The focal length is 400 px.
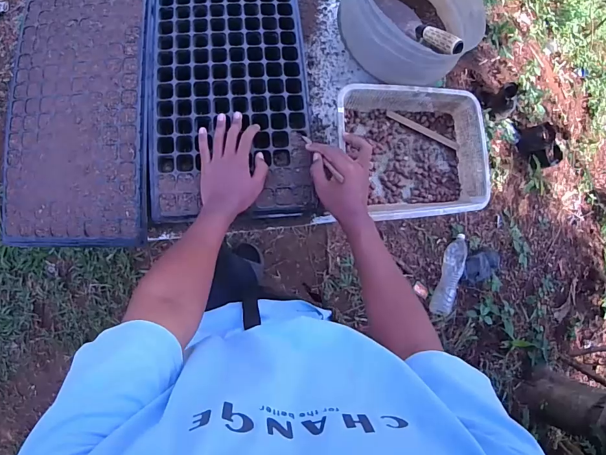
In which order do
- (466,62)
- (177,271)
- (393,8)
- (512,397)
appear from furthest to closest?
1. (466,62)
2. (512,397)
3. (393,8)
4. (177,271)

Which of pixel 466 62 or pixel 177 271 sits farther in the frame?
pixel 466 62

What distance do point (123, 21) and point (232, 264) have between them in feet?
2.58

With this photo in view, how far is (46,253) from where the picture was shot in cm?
124.6

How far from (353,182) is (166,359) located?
368 millimetres

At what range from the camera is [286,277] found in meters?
1.45

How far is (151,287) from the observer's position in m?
0.39

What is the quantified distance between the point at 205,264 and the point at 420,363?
0.27 metres

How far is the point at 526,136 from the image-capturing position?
4.944 feet

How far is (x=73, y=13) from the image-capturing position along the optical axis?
57.6 cm

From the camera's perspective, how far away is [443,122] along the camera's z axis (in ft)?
2.43

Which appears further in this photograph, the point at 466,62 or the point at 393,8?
the point at 466,62

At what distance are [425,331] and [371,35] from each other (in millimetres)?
458

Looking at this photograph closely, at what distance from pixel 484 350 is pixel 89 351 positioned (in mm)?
1529

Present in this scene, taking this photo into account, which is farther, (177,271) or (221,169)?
(221,169)

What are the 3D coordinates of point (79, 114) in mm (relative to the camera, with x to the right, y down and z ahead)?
(-377, -186, 577)

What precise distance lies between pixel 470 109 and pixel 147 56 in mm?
609

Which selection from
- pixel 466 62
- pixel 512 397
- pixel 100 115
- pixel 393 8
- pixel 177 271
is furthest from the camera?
pixel 466 62

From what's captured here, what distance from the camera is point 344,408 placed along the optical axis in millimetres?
301

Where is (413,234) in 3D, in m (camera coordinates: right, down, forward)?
(0.425, 0.036, 1.489)

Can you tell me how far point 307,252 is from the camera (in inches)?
56.61

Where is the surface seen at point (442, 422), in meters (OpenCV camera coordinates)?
(0.114, 0.156, 0.276)

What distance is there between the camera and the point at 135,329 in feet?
1.05
